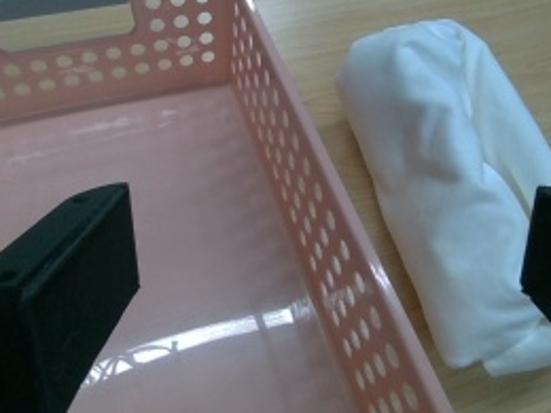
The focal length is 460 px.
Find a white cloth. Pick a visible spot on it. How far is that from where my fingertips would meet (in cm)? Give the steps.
Where the fingertips would meet: pixel (329, 208), depth: about 11.4 cm
White cloth: pixel (460, 159), depth: about 21.3 cm
Ahead = object depth - fingertip depth = 21.3 - 11.4 = 9.9 cm
Right of the fingertips: about 6.9 cm
Down from the fingertips: about -1.6 cm
Straight-line distance = sqrt(ahead^2 + right^2 + down^2) = sqrt(9.9^2 + 6.9^2 + (-1.6)^2) = 12.2 cm
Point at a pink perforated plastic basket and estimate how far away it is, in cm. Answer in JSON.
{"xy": [263, 342], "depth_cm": 23.7}
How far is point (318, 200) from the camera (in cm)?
21.2
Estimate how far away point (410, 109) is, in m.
0.24
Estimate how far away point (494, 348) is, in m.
0.20
